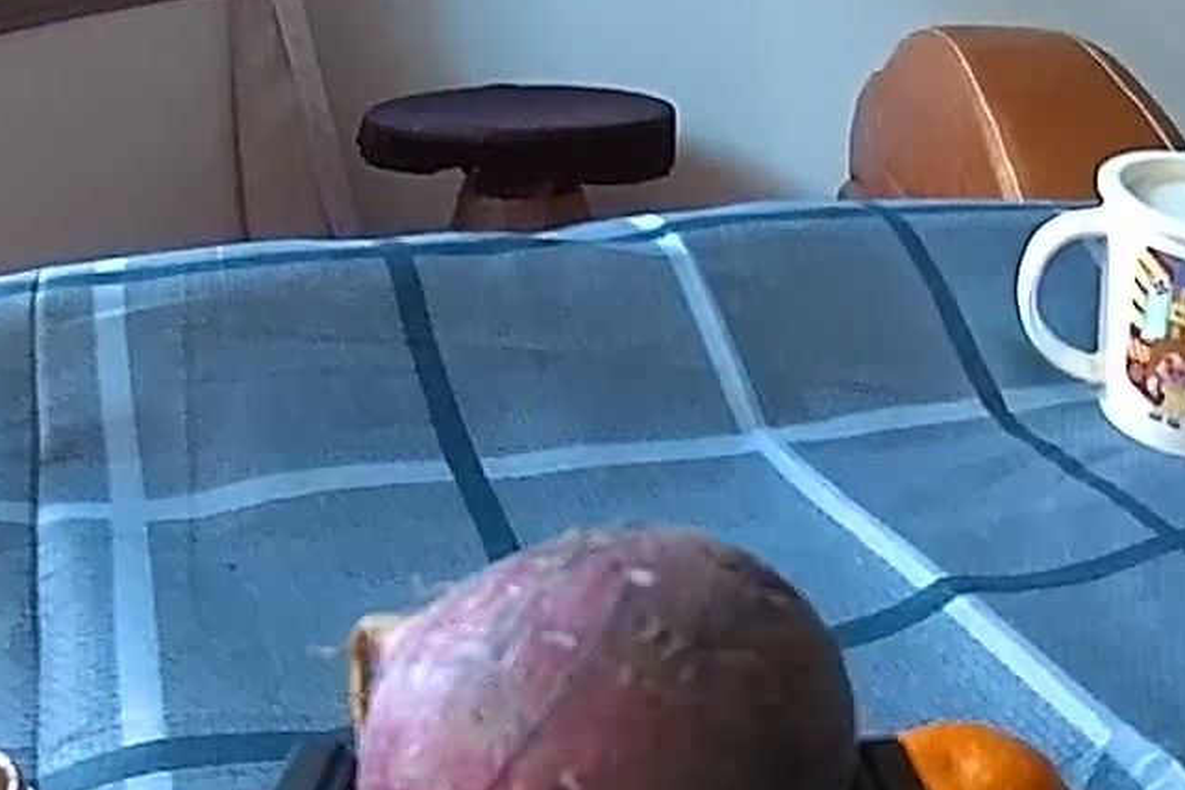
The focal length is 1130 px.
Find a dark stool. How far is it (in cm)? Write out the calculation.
Position in the image: (521, 135)
Endpoints: (363, 158), (674, 158)
Apparent size = 674 - 363 = 311 px
Physical size ~ 56.6 cm
Depth = focal length * physical size / apparent size = 1130 * 56.6 / 311 = 205.7 cm
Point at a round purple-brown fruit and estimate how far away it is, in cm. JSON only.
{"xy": [604, 765], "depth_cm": 8.9}
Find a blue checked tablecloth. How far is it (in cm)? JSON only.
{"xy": [261, 469], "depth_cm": 32.7}
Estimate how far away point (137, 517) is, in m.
0.31
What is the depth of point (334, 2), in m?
2.38
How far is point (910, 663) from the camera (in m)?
0.28
